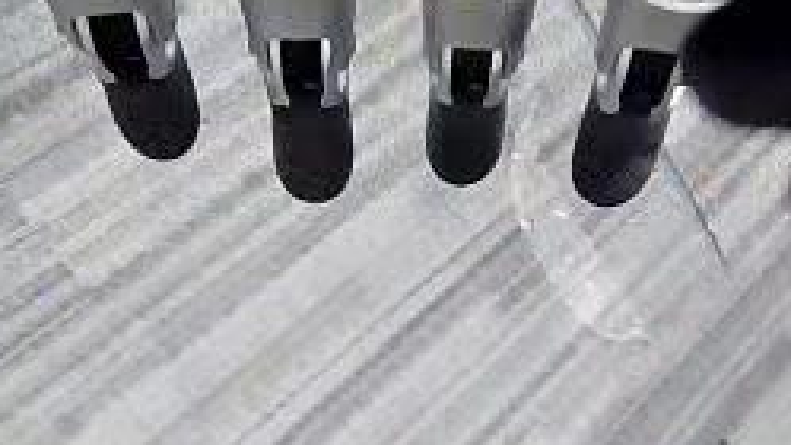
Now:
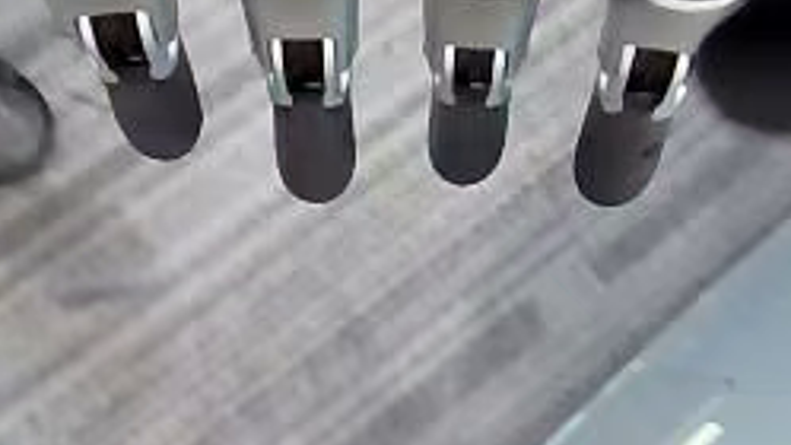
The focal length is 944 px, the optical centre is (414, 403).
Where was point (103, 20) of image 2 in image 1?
on the gripper
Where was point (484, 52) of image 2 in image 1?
on the gripper
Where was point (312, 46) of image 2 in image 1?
on the gripper
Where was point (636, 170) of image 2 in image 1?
on the gripper
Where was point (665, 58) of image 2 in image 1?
on the gripper
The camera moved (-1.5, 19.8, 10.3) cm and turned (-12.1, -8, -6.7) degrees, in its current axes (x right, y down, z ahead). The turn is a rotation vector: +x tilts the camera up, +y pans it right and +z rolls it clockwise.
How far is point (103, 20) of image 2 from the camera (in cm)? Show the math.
In image 1: it moves with the camera, so can't triangulate
Depth ≈ 12.1 cm
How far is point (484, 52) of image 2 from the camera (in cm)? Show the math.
In image 1: it moves with the camera, so can't triangulate
Depth ≈ 14.3 cm
